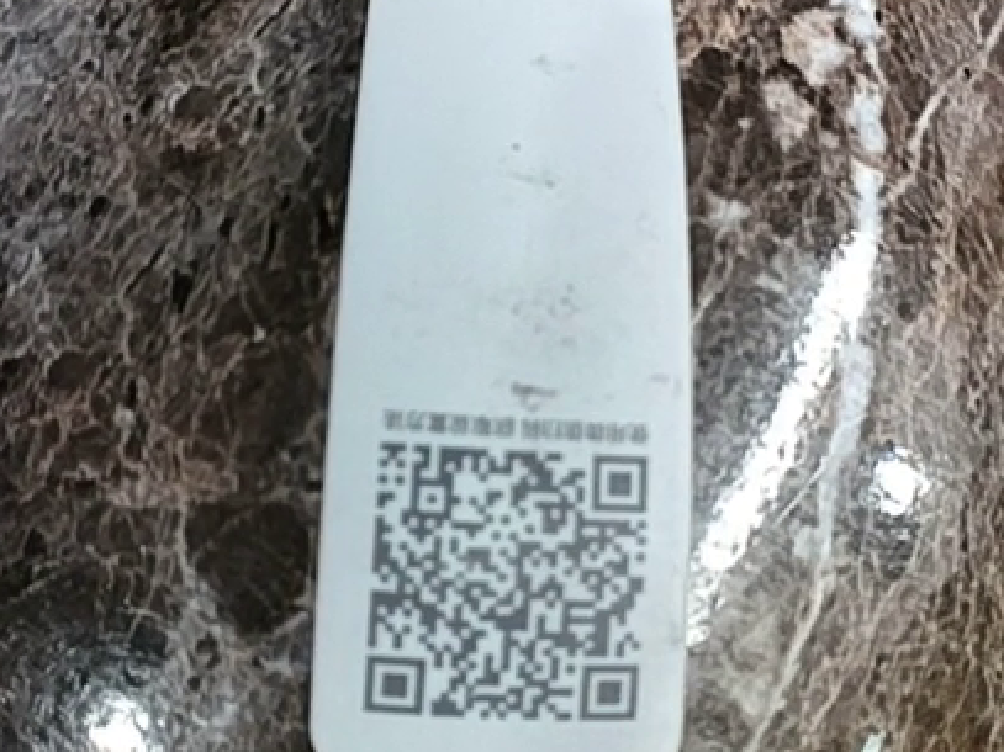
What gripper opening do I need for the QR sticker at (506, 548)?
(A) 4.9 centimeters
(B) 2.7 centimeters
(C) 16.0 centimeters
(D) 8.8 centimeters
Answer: (B)
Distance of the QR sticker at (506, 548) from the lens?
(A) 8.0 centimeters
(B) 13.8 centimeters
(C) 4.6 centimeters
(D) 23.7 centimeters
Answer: (A)
